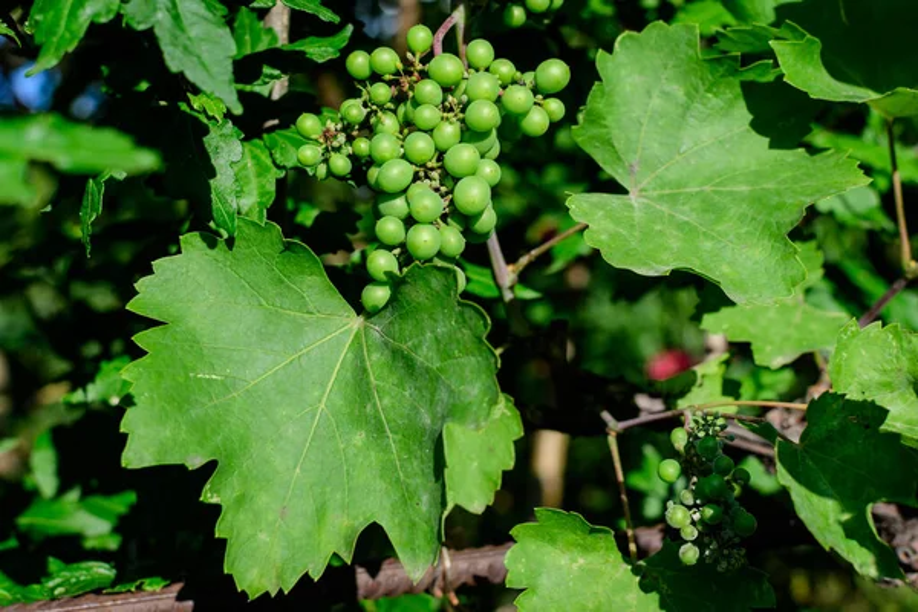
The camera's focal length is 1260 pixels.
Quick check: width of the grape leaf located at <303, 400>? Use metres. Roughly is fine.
0.12 m

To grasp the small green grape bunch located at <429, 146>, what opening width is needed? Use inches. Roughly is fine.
4 in

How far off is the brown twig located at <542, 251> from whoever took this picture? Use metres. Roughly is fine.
0.48 m

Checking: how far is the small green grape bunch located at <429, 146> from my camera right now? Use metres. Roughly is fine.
0.41 m

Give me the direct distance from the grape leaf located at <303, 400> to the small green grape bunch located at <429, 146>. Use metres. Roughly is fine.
0.09 m

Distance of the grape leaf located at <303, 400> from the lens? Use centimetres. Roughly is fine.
42 cm

